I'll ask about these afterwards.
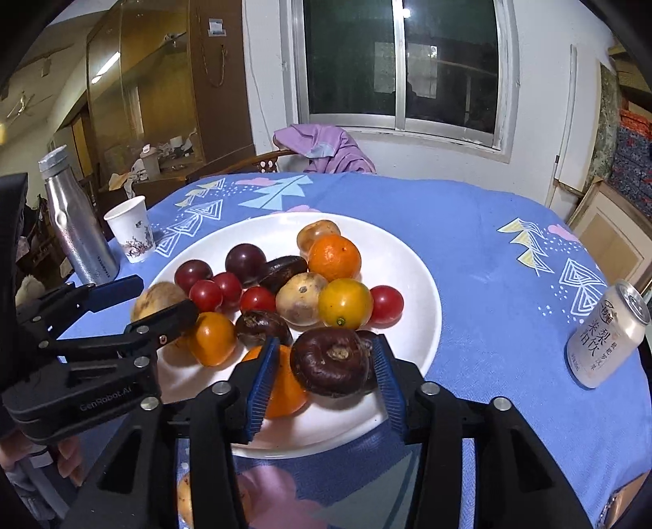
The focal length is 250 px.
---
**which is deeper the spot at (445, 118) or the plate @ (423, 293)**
the spot at (445, 118)

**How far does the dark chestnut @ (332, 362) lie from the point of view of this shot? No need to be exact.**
5 inches

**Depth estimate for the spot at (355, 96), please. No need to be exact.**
45 inches

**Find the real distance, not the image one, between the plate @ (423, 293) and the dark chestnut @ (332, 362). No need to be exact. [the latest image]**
4 inches

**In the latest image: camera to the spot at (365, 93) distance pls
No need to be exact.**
44 inches

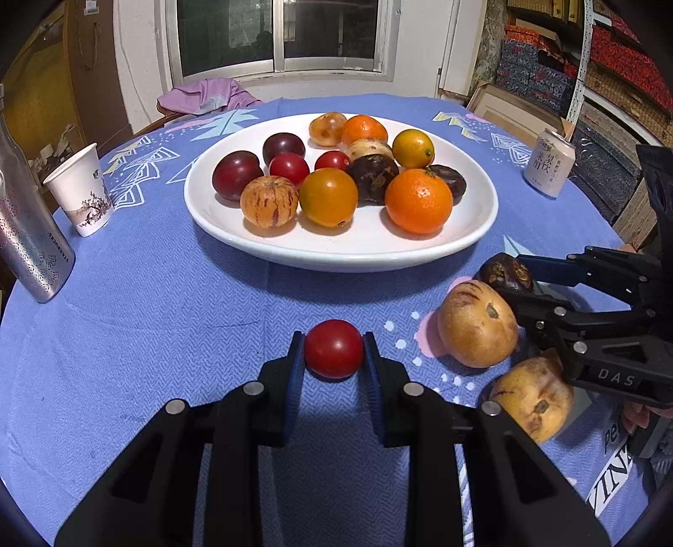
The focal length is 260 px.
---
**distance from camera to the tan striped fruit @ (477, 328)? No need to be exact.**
4 inches

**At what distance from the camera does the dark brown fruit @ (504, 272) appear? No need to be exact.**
5 inches

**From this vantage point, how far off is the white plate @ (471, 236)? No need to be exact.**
5 inches

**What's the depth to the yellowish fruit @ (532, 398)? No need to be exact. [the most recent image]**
3 inches

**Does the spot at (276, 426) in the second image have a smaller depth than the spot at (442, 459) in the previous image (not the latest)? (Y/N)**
N

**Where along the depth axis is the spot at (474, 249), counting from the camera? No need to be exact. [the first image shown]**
11 inches

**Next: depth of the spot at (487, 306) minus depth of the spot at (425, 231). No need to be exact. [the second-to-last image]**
-4 inches

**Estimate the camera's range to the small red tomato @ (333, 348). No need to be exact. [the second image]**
4 inches

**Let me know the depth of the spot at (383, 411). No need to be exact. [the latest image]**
3 inches

